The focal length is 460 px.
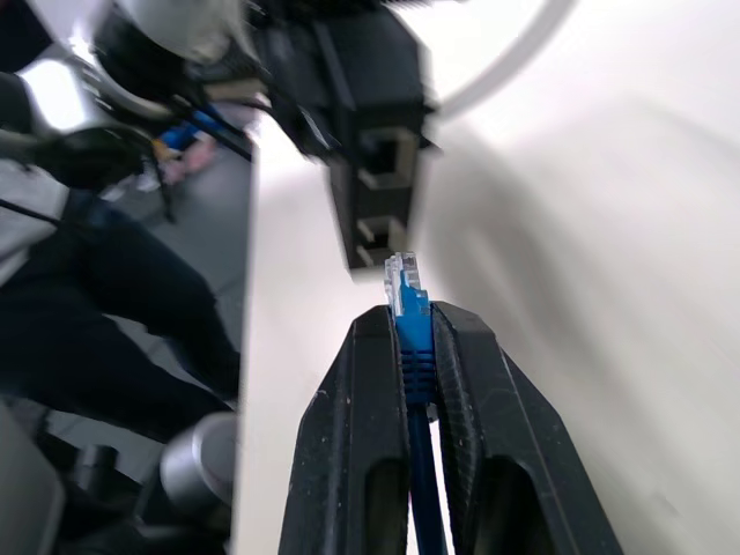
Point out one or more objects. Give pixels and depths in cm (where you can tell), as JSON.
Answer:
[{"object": "box", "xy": [374, 174], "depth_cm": 11.2}, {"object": "blue Ethernet cable", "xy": [413, 340]}]

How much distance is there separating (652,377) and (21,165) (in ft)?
1.204

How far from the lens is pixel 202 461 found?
1.240 feet

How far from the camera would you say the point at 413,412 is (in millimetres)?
81

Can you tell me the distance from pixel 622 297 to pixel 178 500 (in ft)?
1.209

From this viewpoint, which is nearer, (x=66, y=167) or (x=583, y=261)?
(x=583, y=261)

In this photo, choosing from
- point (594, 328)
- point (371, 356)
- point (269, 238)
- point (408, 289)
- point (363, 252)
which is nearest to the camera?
point (371, 356)

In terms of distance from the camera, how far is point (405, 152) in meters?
0.108

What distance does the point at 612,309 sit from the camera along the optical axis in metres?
0.187

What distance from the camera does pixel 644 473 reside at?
14.8cm

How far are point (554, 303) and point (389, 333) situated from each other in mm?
144

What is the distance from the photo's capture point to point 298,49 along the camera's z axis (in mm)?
121

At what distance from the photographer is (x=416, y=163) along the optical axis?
0.366 feet

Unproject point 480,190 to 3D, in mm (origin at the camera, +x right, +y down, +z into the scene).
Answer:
(66, -51, 263)

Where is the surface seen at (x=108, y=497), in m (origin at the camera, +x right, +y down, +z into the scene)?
(-0.263, 0.222, 0.458)

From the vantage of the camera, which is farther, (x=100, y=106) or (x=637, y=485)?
(x=100, y=106)

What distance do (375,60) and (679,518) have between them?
158mm

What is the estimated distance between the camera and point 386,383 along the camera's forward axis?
6.8 cm
